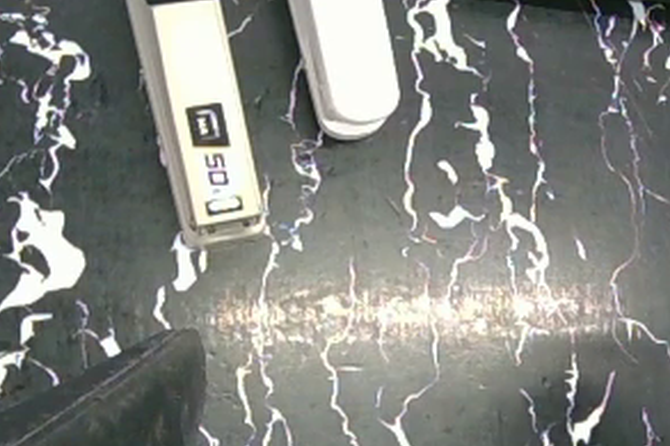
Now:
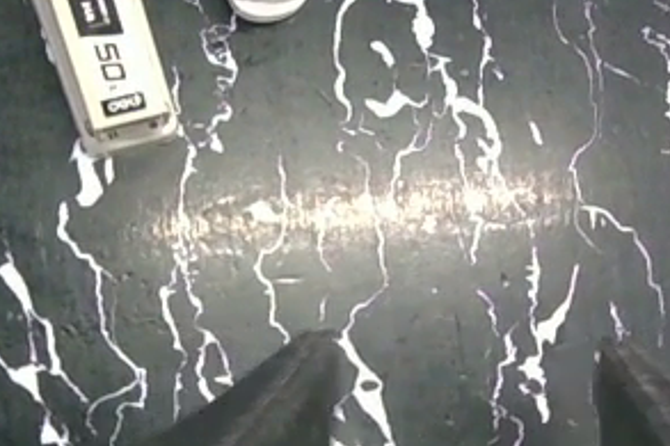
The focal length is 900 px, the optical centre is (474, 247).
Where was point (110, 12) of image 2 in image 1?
[221, 128]
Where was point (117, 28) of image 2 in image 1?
[225, 141]
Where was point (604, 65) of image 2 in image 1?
[647, 191]
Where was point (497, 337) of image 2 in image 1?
[535, 433]
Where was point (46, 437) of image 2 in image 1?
out of view
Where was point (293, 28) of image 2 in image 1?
[371, 146]
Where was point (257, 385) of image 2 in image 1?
on the gripper
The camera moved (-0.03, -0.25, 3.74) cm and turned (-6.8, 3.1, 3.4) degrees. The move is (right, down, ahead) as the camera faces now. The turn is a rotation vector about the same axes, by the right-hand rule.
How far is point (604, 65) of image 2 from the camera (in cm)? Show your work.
Same point in image 1: (647, 191)
Lens distortion: small
Corrected for the turn = (647, 191) rotated by (6.8, -3.1, -3.4) degrees = (592, 75)
Parallax in x = 592 − 604 = -12 px
Pixels from centre = 592 − 474 = 118 px
Depth = (focal length × move right − pixels from centre × move ahead) ÷ parallax = (900 × (-0.03) − 118 × 3.74) ÷ (-12) = (-27 − 441.32) ÷ (-12) = -468.32 ÷ (-12) = 39.0 cm
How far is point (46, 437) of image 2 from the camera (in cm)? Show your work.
Same point in image 1: out of view, so can't triangulate
Depth by eye ≈ 29.6 cm
